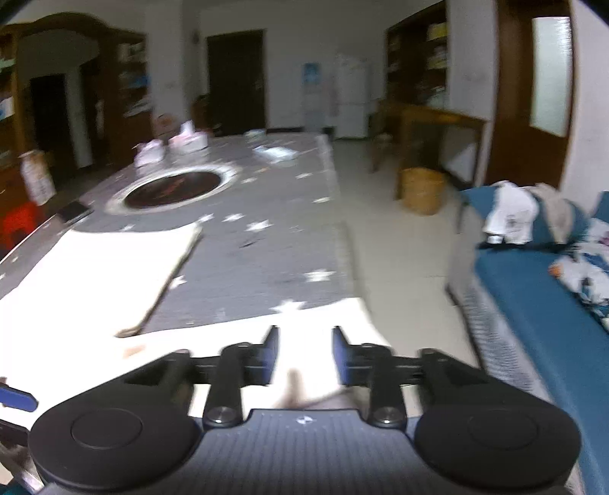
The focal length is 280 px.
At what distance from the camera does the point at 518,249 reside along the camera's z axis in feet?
2.860

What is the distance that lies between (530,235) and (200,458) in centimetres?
116.2

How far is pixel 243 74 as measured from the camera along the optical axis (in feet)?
13.023

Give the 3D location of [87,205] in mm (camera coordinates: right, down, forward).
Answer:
(-531, -142, 531)

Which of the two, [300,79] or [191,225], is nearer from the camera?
[191,225]

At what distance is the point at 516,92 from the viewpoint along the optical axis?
142.6 cm

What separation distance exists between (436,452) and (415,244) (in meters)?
1.720

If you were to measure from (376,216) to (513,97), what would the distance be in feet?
5.082

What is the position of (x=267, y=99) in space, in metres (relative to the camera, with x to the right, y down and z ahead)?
(-0.637, -2.812, 4.243)

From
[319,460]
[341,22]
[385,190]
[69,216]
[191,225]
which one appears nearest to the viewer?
[319,460]

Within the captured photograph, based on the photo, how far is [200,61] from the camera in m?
3.694

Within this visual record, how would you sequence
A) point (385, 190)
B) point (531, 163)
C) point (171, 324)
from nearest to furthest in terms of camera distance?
point (171, 324) < point (531, 163) < point (385, 190)

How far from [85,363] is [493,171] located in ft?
8.341

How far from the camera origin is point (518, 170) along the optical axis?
5.626 ft

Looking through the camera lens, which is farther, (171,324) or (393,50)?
(393,50)

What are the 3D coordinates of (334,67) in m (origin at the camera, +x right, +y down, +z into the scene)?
(0.484, -3.135, 3.731)

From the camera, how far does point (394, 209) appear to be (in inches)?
80.50

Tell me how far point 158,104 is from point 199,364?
15.309ft

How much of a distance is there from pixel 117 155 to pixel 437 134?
4127 millimetres

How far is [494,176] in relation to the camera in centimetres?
185.9

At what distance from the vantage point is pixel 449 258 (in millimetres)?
1498

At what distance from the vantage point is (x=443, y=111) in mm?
1763

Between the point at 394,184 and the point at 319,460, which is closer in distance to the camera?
the point at 319,460
